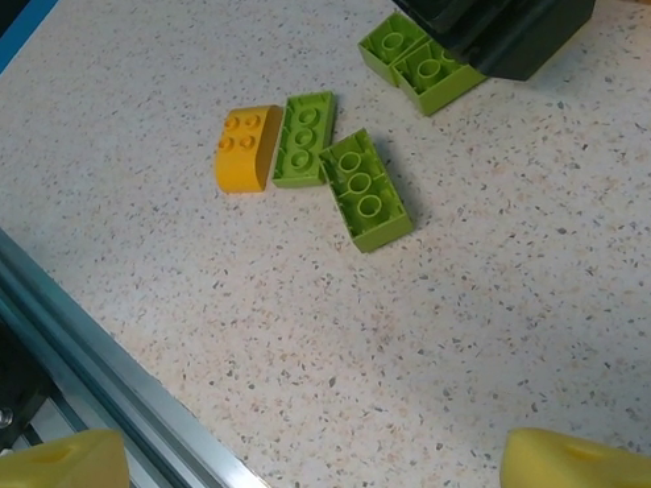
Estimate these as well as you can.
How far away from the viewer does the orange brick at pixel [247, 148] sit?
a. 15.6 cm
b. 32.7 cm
b

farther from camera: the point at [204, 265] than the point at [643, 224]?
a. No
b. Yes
b

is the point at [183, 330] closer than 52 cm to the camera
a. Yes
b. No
a

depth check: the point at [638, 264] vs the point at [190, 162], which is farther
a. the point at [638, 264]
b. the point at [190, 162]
b

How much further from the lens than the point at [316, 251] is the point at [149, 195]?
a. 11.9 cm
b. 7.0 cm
b

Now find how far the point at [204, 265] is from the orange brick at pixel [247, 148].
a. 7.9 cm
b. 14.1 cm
a

